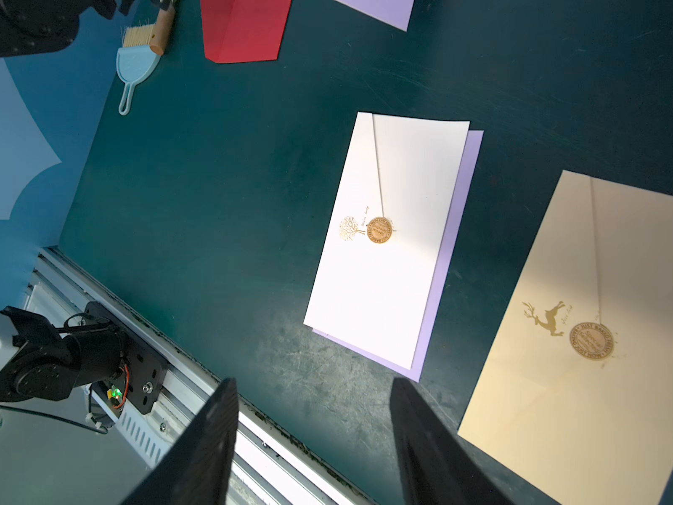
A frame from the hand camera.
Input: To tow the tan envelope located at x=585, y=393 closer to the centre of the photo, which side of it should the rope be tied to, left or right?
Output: left
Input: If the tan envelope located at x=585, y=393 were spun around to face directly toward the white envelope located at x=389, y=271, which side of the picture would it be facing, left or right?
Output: left
